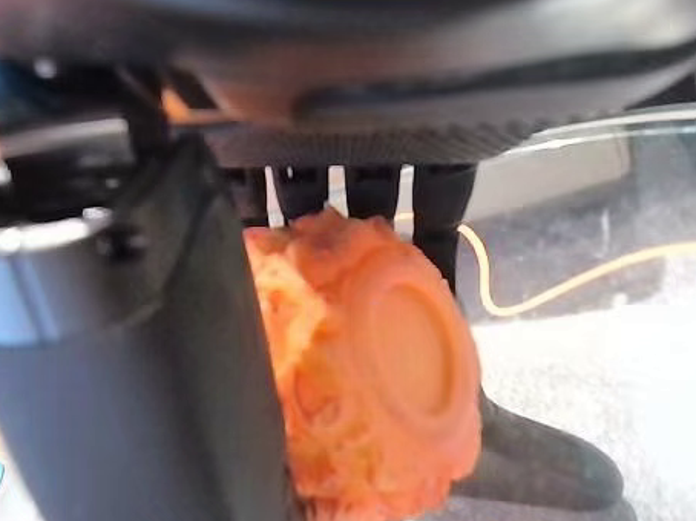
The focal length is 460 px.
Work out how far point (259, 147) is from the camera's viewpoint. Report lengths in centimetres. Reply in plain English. The camera is separated from point (259, 147) by 7.7 centimetres.
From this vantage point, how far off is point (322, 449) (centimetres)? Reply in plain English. Point (322, 449) appears at a camera distance of 8.2 centimetres.
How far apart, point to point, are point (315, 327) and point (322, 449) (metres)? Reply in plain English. Point (322, 449) lies at a distance from point (315, 327) of about 0.023 metres.
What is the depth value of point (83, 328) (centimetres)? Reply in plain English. The distance between the lens and point (83, 328) is 4.4 centimetres.
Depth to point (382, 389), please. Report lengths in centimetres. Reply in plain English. Point (382, 389) is at a depth of 8.9 centimetres.
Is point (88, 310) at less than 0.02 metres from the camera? No
